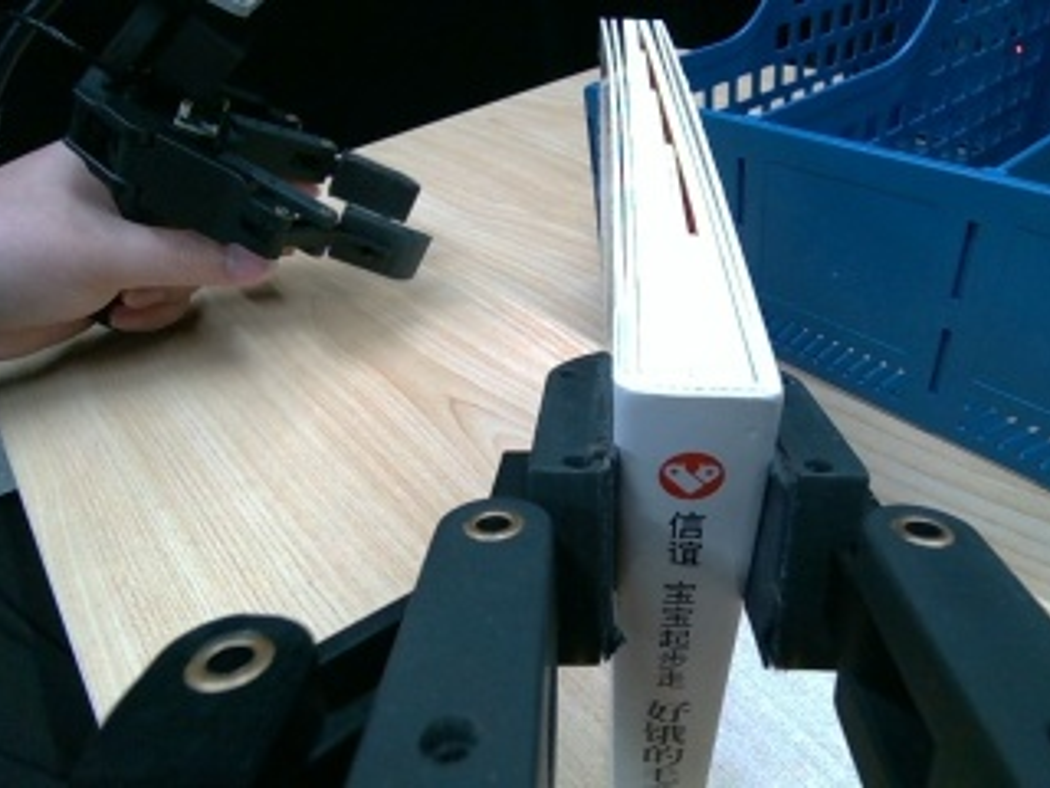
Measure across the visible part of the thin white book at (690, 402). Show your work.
True size ~ 1.7 cm
Edge pixels: (614, 404), (778, 400)
Apparent size = sqrt((778 - 614)**2 + (404 - 400)**2) = 164 px
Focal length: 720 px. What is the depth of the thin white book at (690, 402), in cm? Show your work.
Depth = focal length * true size / apparent size = 720 * 1.7 / 164 = 7.5 cm
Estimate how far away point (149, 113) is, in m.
0.265
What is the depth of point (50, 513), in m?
0.251
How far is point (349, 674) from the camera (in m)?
0.065
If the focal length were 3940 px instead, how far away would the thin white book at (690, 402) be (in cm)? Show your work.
Depth = focal length * true size / apparent size = 3940 * 1.7 / 164 = 40.8 cm
